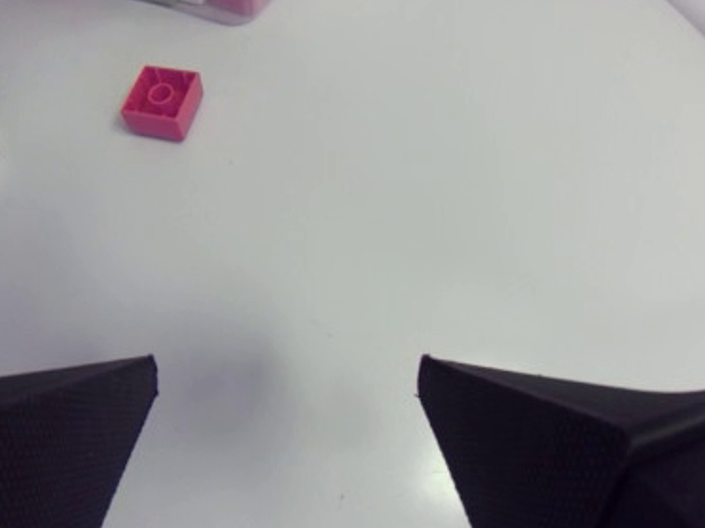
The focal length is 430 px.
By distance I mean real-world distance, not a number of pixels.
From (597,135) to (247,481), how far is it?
0.976ft

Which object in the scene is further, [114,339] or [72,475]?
[114,339]

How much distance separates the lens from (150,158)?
0.198 meters

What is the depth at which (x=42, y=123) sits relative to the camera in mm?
192

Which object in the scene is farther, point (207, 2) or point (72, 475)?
point (207, 2)

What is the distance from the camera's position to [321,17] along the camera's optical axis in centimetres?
24.2

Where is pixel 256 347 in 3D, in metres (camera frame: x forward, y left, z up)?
(0.184, 0.041, -0.037)

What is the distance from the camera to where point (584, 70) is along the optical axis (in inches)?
10.83

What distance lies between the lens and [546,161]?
0.787ft

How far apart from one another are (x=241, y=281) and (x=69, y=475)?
0.137 meters

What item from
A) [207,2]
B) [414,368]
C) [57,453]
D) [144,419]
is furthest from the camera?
[207,2]

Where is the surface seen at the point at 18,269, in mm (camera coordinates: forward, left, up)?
(170, 167, -4)

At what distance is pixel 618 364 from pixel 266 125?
0.240m

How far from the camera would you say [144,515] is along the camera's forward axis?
15.3 centimetres

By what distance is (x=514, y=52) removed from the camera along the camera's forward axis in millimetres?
264

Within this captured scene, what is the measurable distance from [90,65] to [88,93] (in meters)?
0.024

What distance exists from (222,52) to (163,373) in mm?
182

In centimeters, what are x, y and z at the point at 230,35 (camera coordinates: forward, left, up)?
(22.7, 7.0, 14.0)

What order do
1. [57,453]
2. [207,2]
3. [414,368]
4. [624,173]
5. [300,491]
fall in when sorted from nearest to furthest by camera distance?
[57,453], [300,491], [414,368], [207,2], [624,173]

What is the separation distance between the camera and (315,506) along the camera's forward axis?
16.9 centimetres

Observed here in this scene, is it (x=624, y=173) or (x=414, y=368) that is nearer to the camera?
(x=414, y=368)

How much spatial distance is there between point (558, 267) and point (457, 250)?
6.3 centimetres

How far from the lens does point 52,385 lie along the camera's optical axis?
0.190 ft
